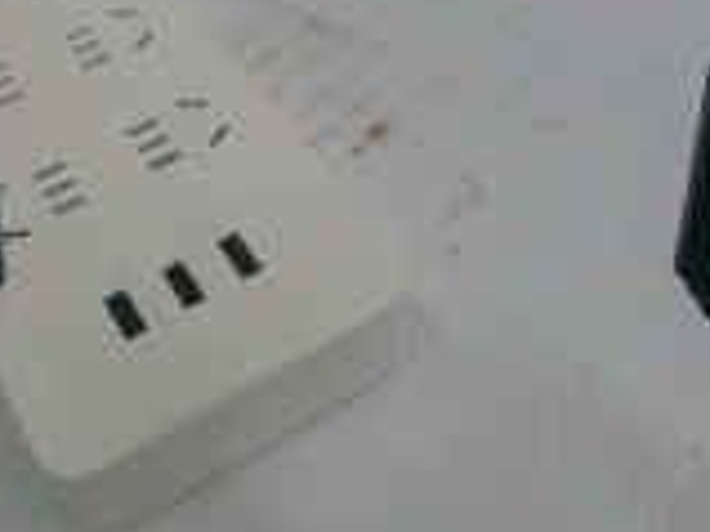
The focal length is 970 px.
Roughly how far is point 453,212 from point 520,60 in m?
0.061

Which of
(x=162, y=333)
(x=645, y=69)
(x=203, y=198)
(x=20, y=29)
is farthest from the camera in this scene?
(x=645, y=69)

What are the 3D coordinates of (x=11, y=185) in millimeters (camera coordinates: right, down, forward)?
(-82, -19, 224)

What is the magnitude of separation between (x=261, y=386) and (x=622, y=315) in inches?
3.67

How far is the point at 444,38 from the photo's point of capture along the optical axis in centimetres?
29.6

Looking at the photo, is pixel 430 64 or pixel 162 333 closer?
pixel 162 333

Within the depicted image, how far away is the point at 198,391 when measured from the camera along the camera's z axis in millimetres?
193

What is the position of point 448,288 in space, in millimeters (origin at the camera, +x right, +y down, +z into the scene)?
(22, 5, 243)

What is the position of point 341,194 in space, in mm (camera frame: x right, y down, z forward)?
(-3, -17, 222)

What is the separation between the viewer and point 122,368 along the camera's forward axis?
196 mm

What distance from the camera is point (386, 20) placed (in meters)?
0.300

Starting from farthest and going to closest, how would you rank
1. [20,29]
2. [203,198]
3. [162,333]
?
[20,29]
[203,198]
[162,333]

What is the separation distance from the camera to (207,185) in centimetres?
22.3

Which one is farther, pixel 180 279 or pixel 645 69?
pixel 645 69

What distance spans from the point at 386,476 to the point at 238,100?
0.096 metres

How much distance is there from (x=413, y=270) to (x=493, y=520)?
0.064 m

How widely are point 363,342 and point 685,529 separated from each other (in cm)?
7.5

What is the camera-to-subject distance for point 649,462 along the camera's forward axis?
21.9 cm

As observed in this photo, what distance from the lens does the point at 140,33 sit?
25.4 cm

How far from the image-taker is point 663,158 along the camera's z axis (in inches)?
10.52

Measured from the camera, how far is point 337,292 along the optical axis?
8.14 inches

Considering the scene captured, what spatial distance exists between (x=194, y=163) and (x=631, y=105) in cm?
12.8
